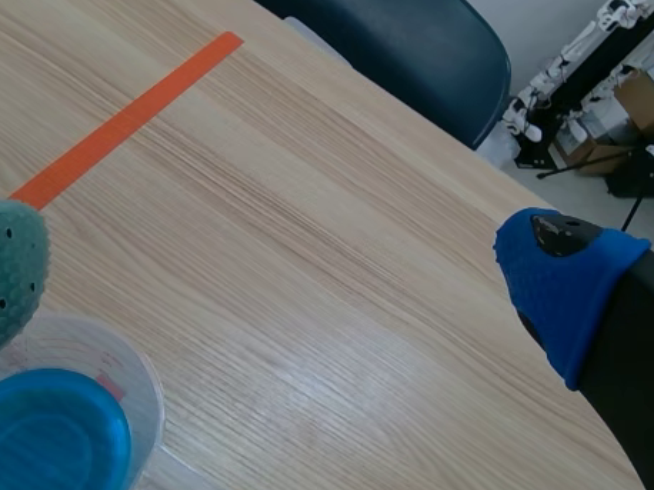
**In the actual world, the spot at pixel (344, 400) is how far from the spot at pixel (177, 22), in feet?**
About 1.2 feet.

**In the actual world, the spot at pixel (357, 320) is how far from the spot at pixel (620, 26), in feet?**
About 4.9 feet.

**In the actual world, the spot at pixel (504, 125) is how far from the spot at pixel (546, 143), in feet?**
About 0.6 feet.

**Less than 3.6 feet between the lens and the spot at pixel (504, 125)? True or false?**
False

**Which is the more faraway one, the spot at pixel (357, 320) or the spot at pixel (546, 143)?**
The spot at pixel (546, 143).

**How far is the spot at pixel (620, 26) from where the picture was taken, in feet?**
The depth is 4.9 feet.

